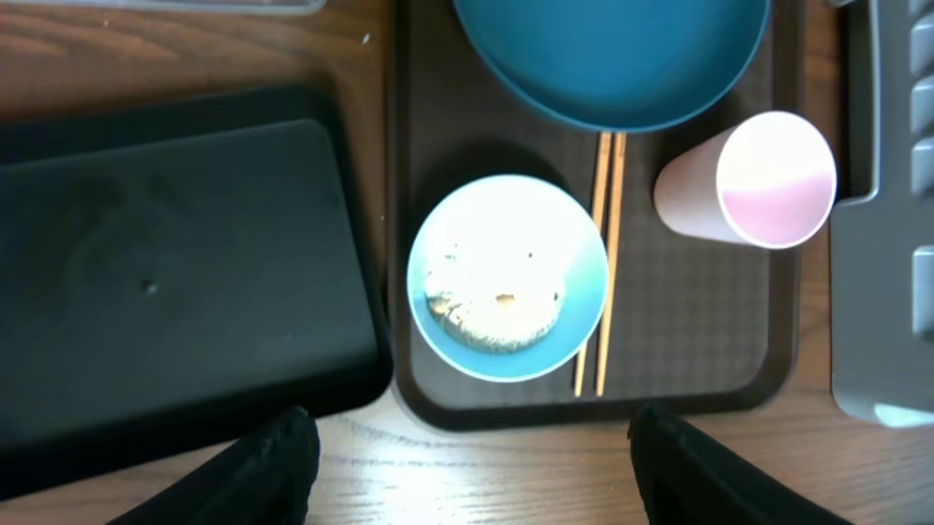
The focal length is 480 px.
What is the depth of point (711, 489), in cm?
6.6
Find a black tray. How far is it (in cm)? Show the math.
Pixel: (193, 320)
Opposite edges: (146, 108), (198, 446)
Apparent span = sqrt((198 - 146)^2 + (446 - 108)^2) = 342 px
Physical span ≈ 19.9 cm
Depth = focal length * physical span / apparent span = 480 * 19.9 / 342 = 27.9 cm
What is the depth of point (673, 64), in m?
0.320
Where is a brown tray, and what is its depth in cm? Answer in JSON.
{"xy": [702, 334], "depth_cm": 35.3}
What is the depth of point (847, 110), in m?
0.370
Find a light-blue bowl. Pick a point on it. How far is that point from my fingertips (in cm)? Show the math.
Where the fingertips would meet: at (465, 431), depth ≈ 9.5 cm
Light-blue bowl: at (507, 210), depth ≈ 29.7 cm
Ahead = object depth - fingertip depth = 29.7 - 9.5 = 20.2 cm
Right of the fingertips ≈ 2.4 cm
Down from the fingertips ≈ -6.7 cm
Total distance = sqrt(ahead^2 + right^2 + down^2) = sqrt(20.2^2 + 2.4^2 + (-6.7)^2) = 21.4 cm
